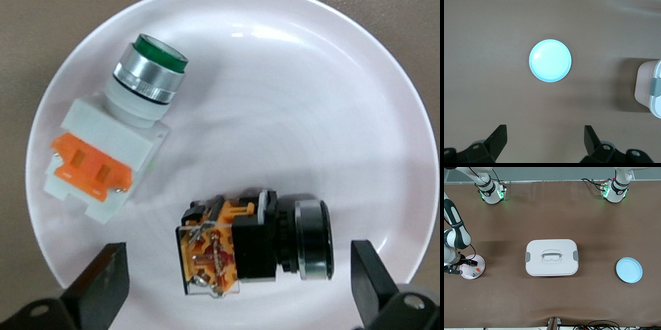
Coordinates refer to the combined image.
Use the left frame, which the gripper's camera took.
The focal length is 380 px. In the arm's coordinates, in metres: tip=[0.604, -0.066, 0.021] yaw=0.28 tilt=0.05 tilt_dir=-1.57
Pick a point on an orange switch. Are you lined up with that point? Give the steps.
Orange switch: at (253, 242)
Going straight down, the gripper lands at: (238, 248)
Gap right in the picture ~ 0.006 m
Gap up in the picture ~ 0.004 m
Picture right, in the arm's axes = (cos(yaw), sin(yaw)) = (cos(0.28), sin(0.28)) = (0.961, 0.276)
Picture up, in the arm's axes = (-sin(yaw), cos(yaw)) = (-0.276, 0.961)
Move = gap right * picture right + gap up * picture up = 0.006 * (0.961, 0.276) + 0.004 * (-0.276, 0.961) = (0.005, 0.005) m
Goal = tip + move = (0.604, -0.066) + (0.005, 0.005) = (0.609, -0.061) m
Distance to move = sqrt(0.005**2 + 0.005**2) = 0.007 m
Lined up (within 0.02 m)? 0.007 < 0.02, so yes
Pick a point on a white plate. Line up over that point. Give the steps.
White plate: at (360, 100)
Going straight down, the gripper lands at: (238, 248)
Gap right in the picture ~ 0.055 m
Gap up in the picture ~ 0.062 m
Picture right, in the arm's axes = (cos(yaw), sin(yaw)) = (cos(0.28), sin(0.28)) = (0.961, 0.276)
Picture up, in the arm's axes = (-sin(yaw), cos(yaw)) = (-0.276, 0.961)
Move = gap right * picture right + gap up * picture up = 0.055 * (0.961, 0.276) + 0.062 * (-0.276, 0.961) = (0.036, 0.075) m
Goal = tip + move = (0.604, -0.066) + (0.036, 0.075) = (0.640, 0.009) m
Distance to move = sqrt(0.036**2 + 0.075**2) = 0.083 m
Lined up before the move (within 0.02 m)? 0.083 >= 0.02, so no
